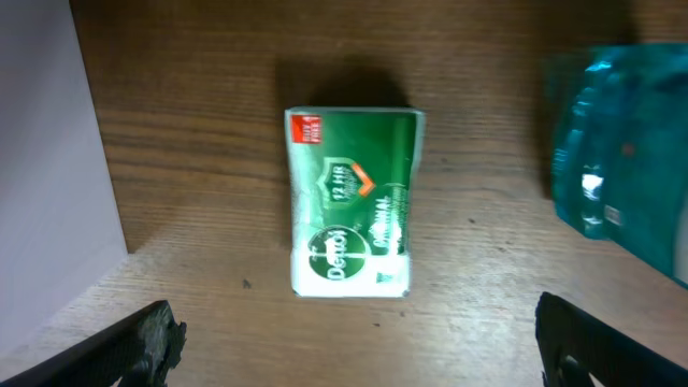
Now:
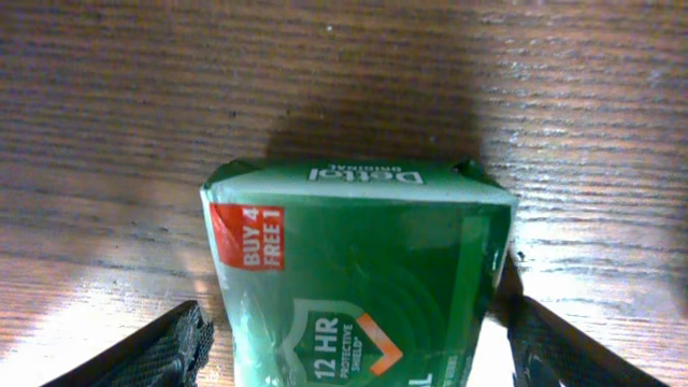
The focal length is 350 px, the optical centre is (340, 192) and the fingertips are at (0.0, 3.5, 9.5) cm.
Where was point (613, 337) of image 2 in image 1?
[505, 213]
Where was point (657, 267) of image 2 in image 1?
[522, 166]
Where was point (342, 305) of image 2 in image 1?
[345, 159]
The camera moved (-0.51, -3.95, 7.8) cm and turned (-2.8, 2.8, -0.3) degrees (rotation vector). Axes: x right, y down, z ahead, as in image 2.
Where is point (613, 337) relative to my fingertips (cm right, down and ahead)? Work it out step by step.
Same point in image 1: (505, 213)
Lens distortion: small
Corrected for the turn = (505, 213) rotated by (2.8, -2.8, 0.3) degrees = (484, 196)
Shift in y = 196 − 337 = -141 px
Pixels from centre = 196 − 192 = 4 px
Depth = (focal length × move down − pixels from centre × move ahead) ÷ shift = (350 × (-3.95) − 4 × 7.8) ÷ (-141) = (-1382.5 − 31.2) ÷ (-141) = -1413.7 ÷ (-141) = 10.0 cm
Right of the camera = (x − centre x) × depth ÷ focal length = (613 − 340) × 10.0 ÷ 350 = 7.8 cm
Down from the camera = (y − centre y) × depth ÷ focal length = (337 − 192) × 10.0 ÷ 350 = 4.1 cm
From the fingertips = (right, down, depth) − fingertips = (7.8, 4.1, 10.0) − (0.0, 3.5, 9.5) = (7.8, 0.6, 0.5) cm
Between the fingers? no
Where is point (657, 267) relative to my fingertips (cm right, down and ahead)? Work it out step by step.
Same point in image 1: (522, 166)
Lens distortion: small
Corrected for the turn = (522, 166) rotated by (2.8, -2.8, 0.3) degrees = (502, 150)
Shift in x = 502 − 657 = -155 px
Pixels from centre = 502 − 340 = 162 px
Depth = (focal length × move right − pixels from centre × move ahead) ÷ shift = (350 × (-0.51) − 162 × 7.8) ÷ (-155) = (-178.5 − 1263.6) ÷ (-155) = -1442.1 ÷ (-155) = 9.3 cm
Right of the camera = (x − centre x) × depth ÷ focal length = (657 − 340) × 9.3 ÷ 350 = 8.4 cm
Down from the camera = (y − centre y) × depth ÷ focal length = (267 − 192) × 9.3 ÷ 350 = 2.0 cm
From the fingertips = (right, down, depth) − fingertips = (8.4, 2.0, 9.3) − (0.0, 3.5, 9.5) = (8.4, -1.5, -0.2) cm
Between the fingers? no
